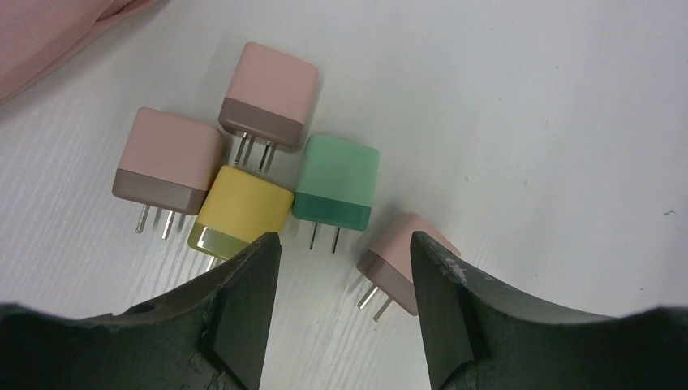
Input: Estimate depth: the yellow plug at [244, 214]. In cm, please. Tell me briefly.
Output: Maybe 17.4 centimeters.
Input: Less than 8 centimeters between the lens and the green plug at [337, 183]?
Output: No.
Input: Could you estimate how far the spot at pixel [159, 108] is from the camera? In cm, please. Tell me briefly.
Output: About 19.0 centimeters.
Input: Which is the more faraway one, the spot at pixel [582, 56] or the spot at pixel [341, 32]? Answer in a sentence.
Output: That's the spot at pixel [582, 56].
